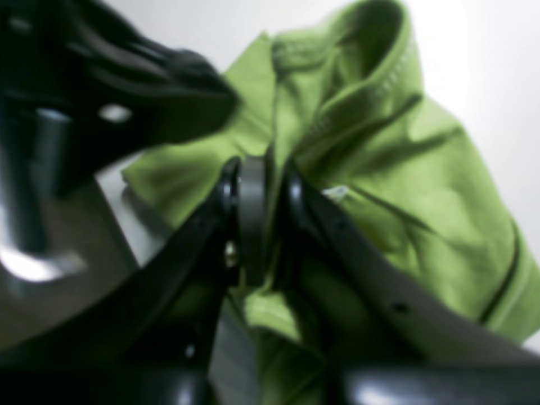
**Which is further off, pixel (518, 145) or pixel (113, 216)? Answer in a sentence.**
Pixel (113, 216) is the more distant one.

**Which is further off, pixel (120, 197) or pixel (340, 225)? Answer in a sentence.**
Pixel (120, 197) is the more distant one.

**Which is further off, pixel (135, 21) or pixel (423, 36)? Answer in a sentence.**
Pixel (135, 21) is the more distant one.

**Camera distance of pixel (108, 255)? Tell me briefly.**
Depth: 0.235 m.

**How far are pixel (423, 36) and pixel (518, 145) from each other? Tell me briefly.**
About 0.095 m, straight-line.

